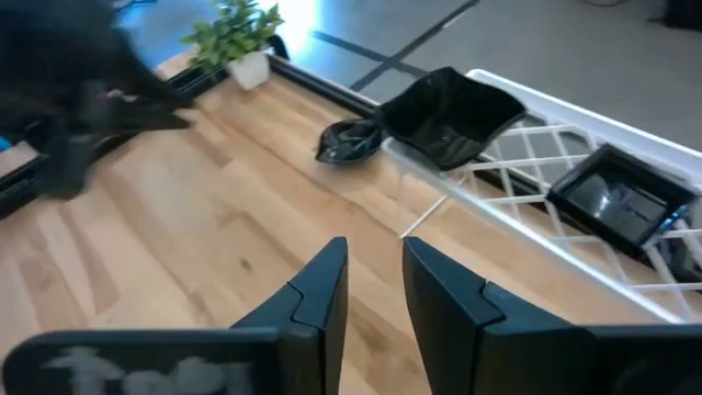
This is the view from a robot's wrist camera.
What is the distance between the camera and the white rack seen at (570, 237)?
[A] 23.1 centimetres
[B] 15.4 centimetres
A

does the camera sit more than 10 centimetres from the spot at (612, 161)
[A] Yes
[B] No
A

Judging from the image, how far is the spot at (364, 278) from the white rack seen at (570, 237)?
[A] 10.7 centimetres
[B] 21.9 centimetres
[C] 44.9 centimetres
B

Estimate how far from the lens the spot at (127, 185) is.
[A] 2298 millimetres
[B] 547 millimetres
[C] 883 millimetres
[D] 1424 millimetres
B

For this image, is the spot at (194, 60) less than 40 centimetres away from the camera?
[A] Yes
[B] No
B

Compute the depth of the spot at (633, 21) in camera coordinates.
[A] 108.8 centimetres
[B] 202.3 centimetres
B

